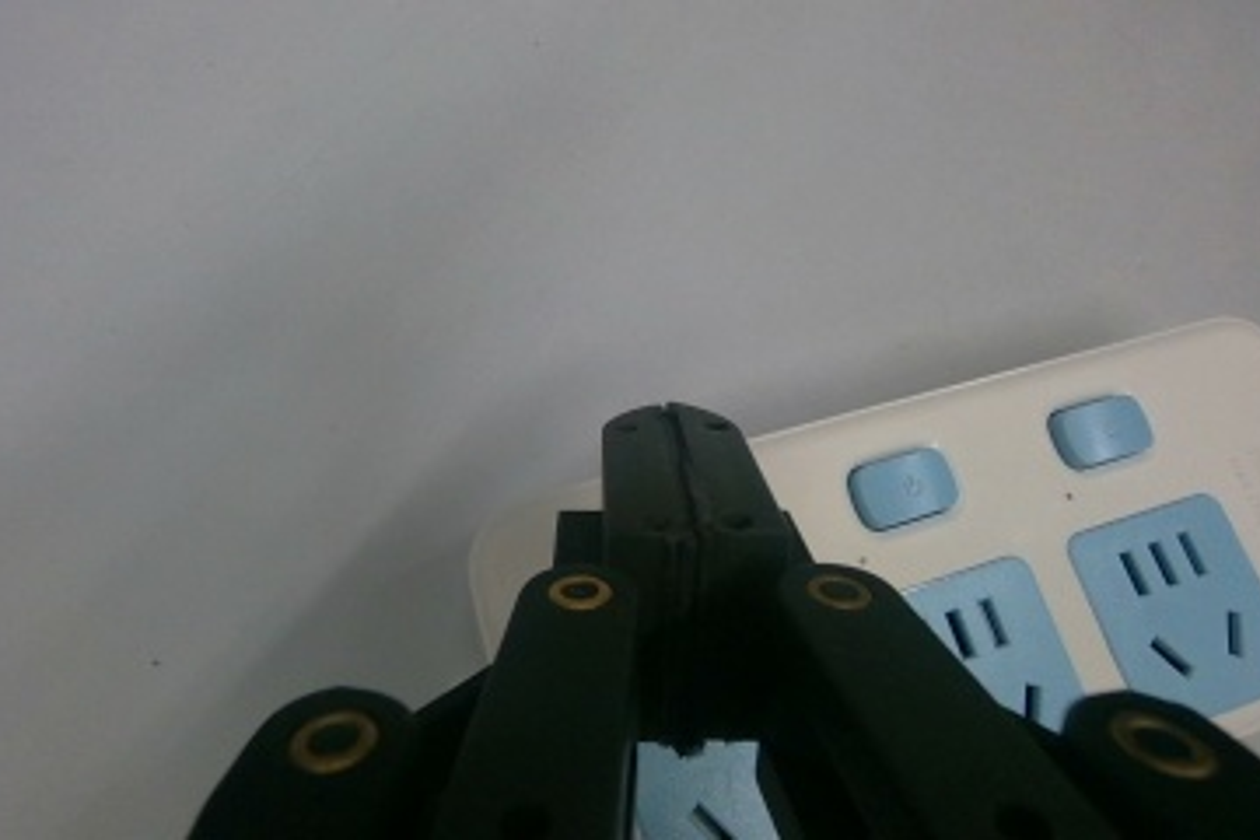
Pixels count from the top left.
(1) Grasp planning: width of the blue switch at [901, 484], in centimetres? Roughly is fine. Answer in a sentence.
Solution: Side to side, the width of the blue switch at [901, 484] is about 1 cm.
